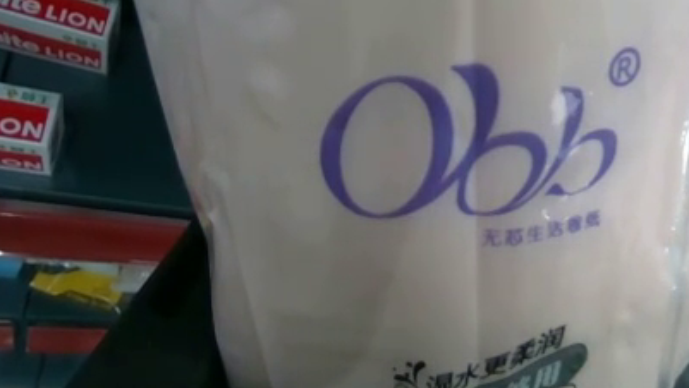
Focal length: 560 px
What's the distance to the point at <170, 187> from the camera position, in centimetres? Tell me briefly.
The z-distance from the camera to the point at <170, 187> is 39.3 centimetres.

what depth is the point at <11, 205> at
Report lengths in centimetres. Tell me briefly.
The point at <11, 205> sits 35.3 centimetres from the camera.

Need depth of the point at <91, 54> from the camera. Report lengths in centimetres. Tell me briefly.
The z-distance from the camera to the point at <91, 54> is 38.4 centimetres.

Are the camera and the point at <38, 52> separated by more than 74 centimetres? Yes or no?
no

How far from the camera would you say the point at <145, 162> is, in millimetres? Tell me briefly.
The point at <145, 162> has a depth from the camera of 393 millimetres.

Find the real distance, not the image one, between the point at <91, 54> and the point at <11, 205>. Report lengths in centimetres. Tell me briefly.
The estimated distance from the point at <11, 205> to the point at <91, 54> is 10.6 centimetres.

